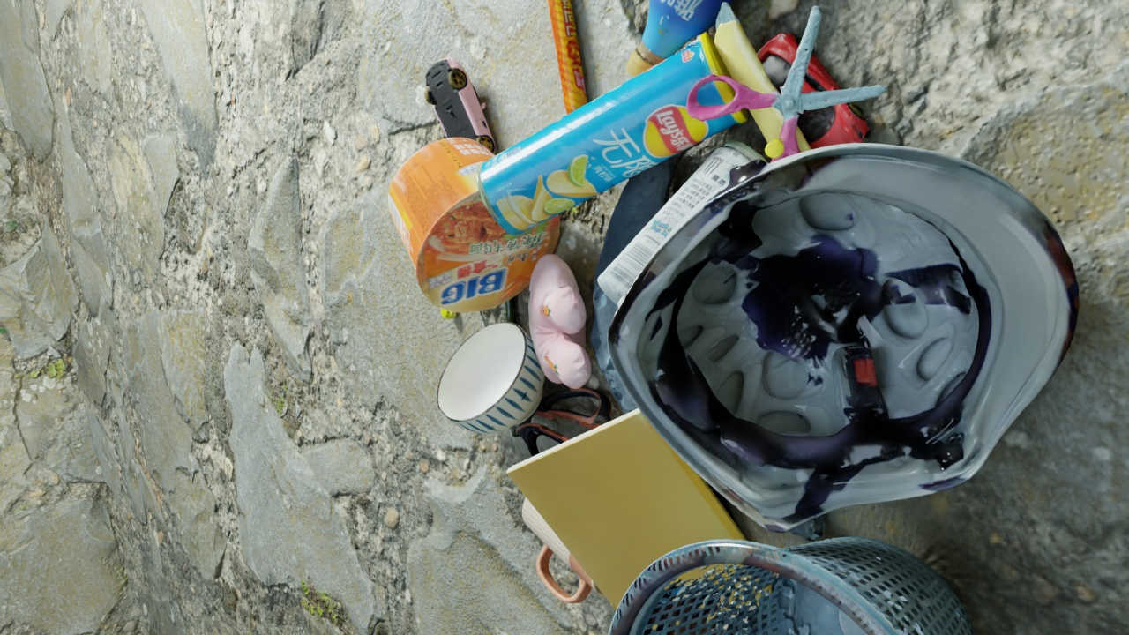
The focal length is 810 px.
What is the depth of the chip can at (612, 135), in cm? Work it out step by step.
Edge pixels: (481, 197), (727, 73)
Real size parallel to the image plane ~ 21.7 cm
Size in pixels = sqrt((727 - 481)**2 + (197 - 73)**2) = 275 px
Distance = focal length * real size / size in pixels = 810 * 21.7 / 275 = 63.9 cm
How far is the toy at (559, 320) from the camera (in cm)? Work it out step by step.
Edge pixels: (553, 253), (567, 386)
Real size parallel to the image plane ~ 12.2 cm
Size in pixels = sqrt((567 - 553)**2 + (386 - 253)**2) = 134 px
Distance = focal length * real size / size in pixels = 810 * 12.2 / 134 = 73.7 cm
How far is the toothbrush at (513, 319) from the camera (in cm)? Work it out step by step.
Edge pixels: (508, 301), (515, 429)
Real size parallel to the image plane ~ 13.7 cm
Size in pixels = sqrt((515 - 508)**2 + (429 - 301)**2) = 128 px
Distance = focal length * real size / size in pixels = 810 * 13.7 / 128 = 86.7 cm
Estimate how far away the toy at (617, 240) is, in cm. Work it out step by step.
Edge pixels: (660, 162), (809, 540)
Real size parallel to the image plane ~ 33.4 cm
Size in pixels = sqrt((809 - 660)**2 + (540 - 162)**2) = 406 px
Distance = focal length * real size / size in pixels = 810 * 33.4 / 406 = 66.6 cm
